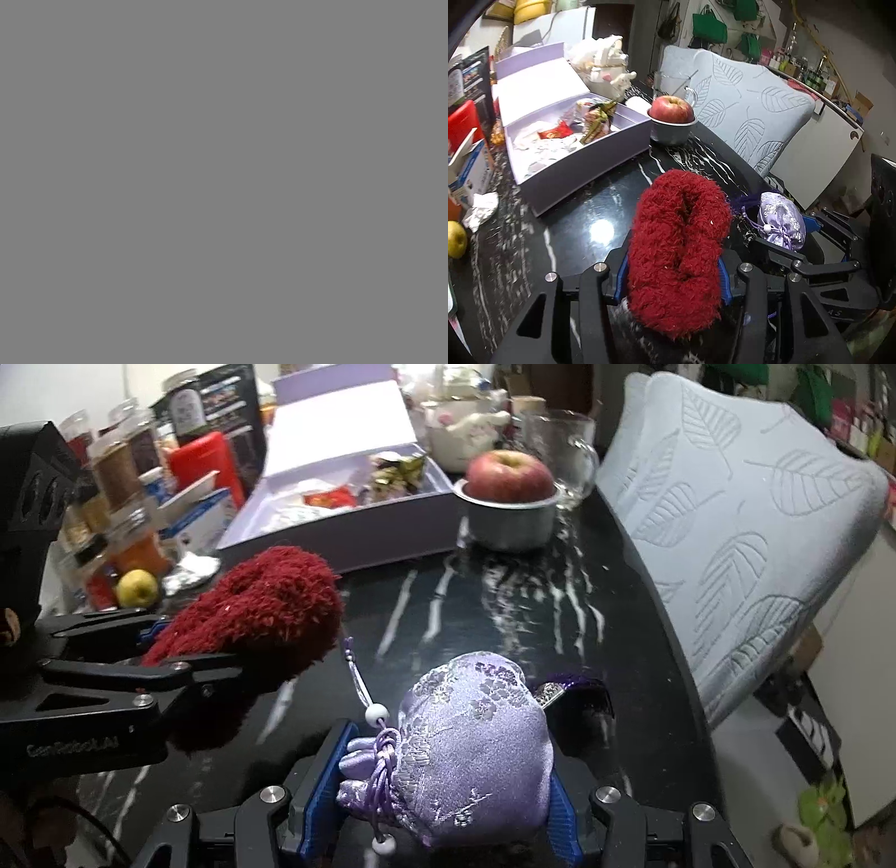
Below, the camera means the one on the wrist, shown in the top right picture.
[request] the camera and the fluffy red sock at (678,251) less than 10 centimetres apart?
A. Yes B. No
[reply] A. Yes
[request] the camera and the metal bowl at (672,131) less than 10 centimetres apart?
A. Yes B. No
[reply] B. No
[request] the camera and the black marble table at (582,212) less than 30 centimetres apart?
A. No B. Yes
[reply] B. Yes
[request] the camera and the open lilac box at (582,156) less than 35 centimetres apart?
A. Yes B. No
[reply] A. Yes
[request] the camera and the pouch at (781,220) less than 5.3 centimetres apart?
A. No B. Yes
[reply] A. No
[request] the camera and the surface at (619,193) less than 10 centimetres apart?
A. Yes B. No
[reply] B. No
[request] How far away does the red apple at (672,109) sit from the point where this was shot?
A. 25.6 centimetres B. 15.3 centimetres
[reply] A. 25.6 centimetres
